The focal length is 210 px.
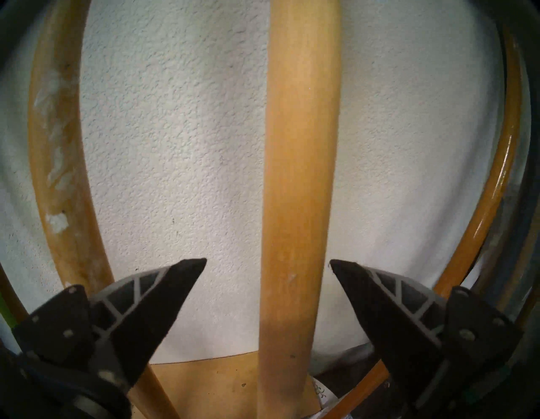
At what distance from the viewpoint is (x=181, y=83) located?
0.161 metres

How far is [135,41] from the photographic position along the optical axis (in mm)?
136

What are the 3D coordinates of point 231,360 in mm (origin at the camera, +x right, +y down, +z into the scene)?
(-73, 298, 369)

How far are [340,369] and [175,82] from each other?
2.546ft

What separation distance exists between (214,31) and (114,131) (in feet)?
0.401

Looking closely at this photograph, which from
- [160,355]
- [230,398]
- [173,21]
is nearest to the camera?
[173,21]

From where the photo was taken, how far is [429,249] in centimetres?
36.1

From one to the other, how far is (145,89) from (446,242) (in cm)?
53.7

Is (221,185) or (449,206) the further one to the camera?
(449,206)

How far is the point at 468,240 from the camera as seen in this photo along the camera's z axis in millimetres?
174

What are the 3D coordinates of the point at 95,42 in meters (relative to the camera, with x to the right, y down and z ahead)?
(-0.146, -0.139, 0.125)

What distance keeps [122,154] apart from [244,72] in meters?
0.134

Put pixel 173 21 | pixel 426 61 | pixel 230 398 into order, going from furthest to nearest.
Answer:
pixel 230 398
pixel 426 61
pixel 173 21

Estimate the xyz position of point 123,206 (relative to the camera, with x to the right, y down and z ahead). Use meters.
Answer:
(-0.150, -0.002, 0.197)

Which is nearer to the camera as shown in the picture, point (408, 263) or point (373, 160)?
point (373, 160)

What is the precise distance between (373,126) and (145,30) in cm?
24.1

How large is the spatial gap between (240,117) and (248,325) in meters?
0.322

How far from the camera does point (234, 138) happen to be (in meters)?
0.193

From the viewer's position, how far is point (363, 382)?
229mm

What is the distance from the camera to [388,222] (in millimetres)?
295

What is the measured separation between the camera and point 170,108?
16.8 centimetres

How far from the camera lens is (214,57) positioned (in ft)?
0.517

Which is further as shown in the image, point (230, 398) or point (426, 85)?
point (230, 398)
